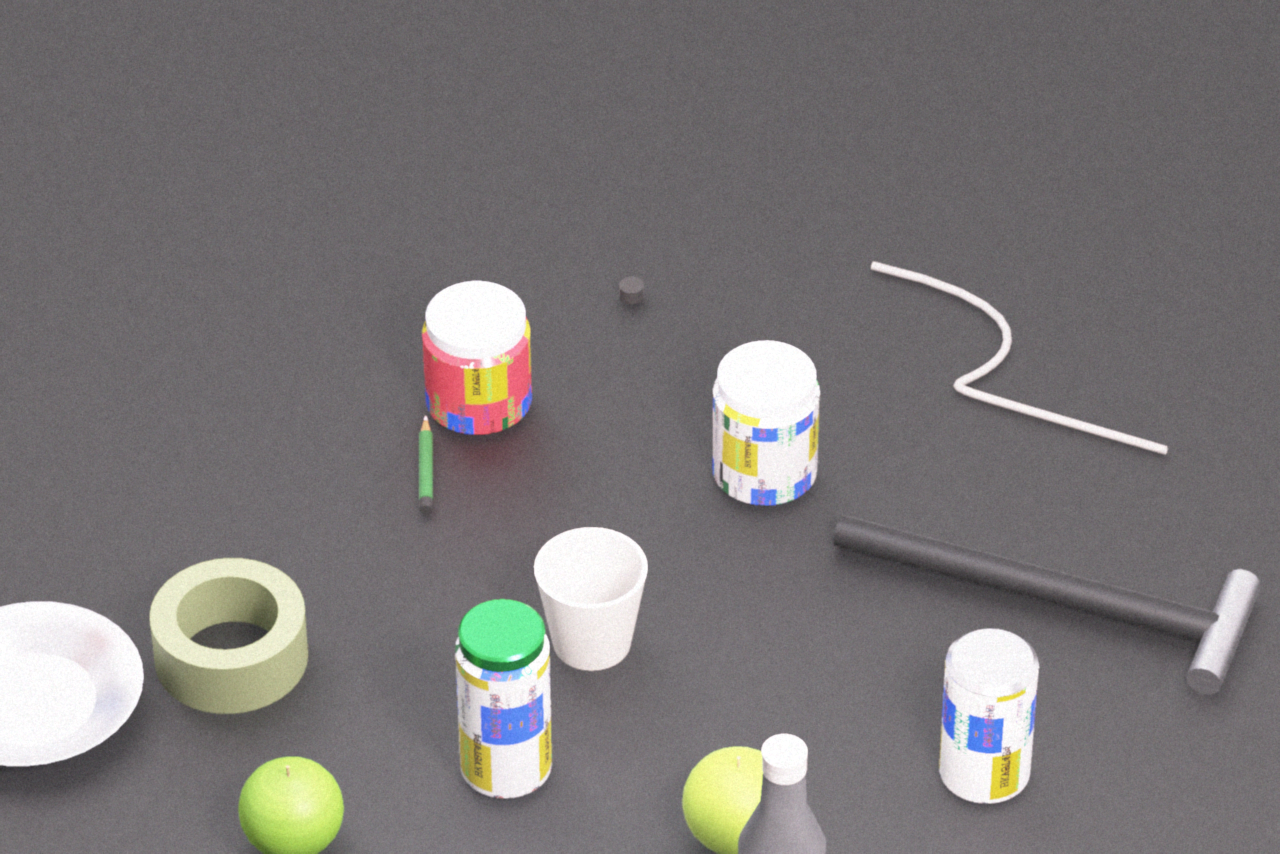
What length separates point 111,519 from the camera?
11.930ft

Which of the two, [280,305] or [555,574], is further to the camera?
[280,305]

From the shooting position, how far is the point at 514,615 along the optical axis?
3353 mm

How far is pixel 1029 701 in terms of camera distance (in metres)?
3.36

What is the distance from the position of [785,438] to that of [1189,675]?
359mm

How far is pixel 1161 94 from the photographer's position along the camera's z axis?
157.75 inches

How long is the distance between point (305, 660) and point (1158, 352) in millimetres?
750

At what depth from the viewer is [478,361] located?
143.60 inches

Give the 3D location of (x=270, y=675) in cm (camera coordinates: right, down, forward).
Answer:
(-27.3, 18.3, 347.5)

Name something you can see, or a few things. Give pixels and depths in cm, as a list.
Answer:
- cap (631, 290): 380.9 cm
- jar (765, 423): 358.1 cm

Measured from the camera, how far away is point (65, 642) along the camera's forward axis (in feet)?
11.57

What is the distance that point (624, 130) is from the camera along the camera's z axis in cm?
397.4

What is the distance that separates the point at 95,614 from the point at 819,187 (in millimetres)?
761

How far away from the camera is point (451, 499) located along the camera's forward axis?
365.1cm

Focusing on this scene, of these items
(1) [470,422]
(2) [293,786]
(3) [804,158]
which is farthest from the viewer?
(3) [804,158]

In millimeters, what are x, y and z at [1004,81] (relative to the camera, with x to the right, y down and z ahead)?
(311, -295, 4020)

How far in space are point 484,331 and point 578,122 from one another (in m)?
0.39
